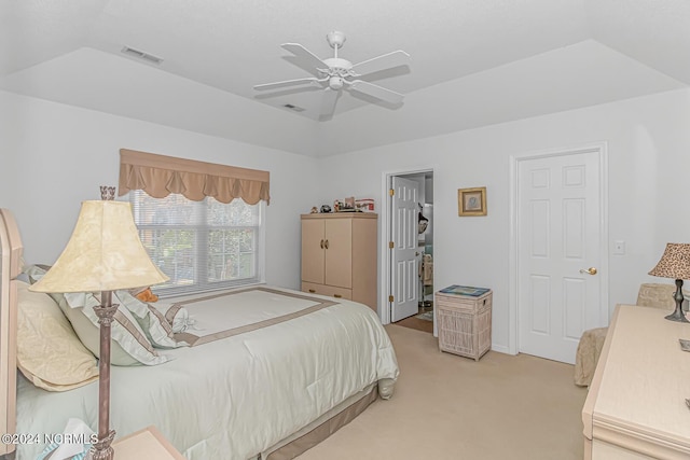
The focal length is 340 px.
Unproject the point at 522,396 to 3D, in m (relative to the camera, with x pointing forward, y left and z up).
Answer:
(2.69, -1.38, -1.30)

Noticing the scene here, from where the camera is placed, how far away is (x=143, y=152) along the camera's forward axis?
345 centimetres

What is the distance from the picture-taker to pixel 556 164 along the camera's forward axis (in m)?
3.37

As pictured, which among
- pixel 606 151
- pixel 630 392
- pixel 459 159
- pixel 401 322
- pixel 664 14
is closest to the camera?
pixel 630 392

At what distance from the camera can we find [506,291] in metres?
3.60

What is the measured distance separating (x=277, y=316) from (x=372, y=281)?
2.30 m

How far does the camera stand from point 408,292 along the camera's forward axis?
4980mm

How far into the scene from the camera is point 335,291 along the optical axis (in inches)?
172

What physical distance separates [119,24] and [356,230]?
2.94m

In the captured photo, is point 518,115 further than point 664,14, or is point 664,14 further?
point 518,115

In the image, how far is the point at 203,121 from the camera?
372 centimetres

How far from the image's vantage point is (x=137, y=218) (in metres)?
3.47

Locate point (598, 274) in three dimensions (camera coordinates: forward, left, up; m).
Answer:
(3.15, -2.32, -0.40)

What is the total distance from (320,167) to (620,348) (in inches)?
174

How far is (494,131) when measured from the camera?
3666 millimetres

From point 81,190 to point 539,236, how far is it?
439cm

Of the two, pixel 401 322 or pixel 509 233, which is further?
pixel 401 322

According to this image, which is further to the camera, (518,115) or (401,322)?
(401,322)

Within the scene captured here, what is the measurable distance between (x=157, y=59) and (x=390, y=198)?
9.75ft

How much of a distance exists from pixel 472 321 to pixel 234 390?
2.47 meters

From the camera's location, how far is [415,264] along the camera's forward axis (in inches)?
202

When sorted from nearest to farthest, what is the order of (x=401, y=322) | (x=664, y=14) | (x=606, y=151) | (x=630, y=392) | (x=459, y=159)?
(x=630, y=392)
(x=664, y=14)
(x=606, y=151)
(x=459, y=159)
(x=401, y=322)

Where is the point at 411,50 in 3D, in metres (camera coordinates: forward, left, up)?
(2.63, -0.50, 1.37)
